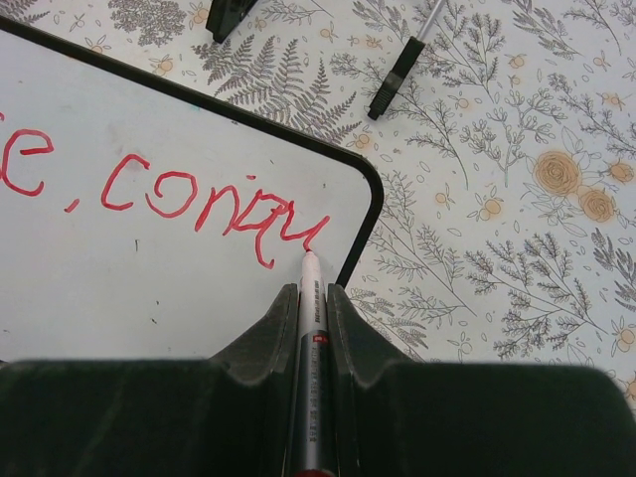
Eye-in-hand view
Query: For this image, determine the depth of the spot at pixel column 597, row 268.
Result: 11.9 inches
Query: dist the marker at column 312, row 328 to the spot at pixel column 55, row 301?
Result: 7.2 inches
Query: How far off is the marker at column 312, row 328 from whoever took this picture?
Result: 4.5 inches
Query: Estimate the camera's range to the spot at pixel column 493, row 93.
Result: 13.2 inches
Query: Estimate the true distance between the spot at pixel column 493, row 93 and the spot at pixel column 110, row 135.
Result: 11.9 inches
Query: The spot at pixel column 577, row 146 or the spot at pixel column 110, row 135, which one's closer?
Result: the spot at pixel column 110, row 135
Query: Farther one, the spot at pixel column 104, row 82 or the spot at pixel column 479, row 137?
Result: the spot at pixel column 479, row 137
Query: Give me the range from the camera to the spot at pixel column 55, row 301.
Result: 8.7 inches
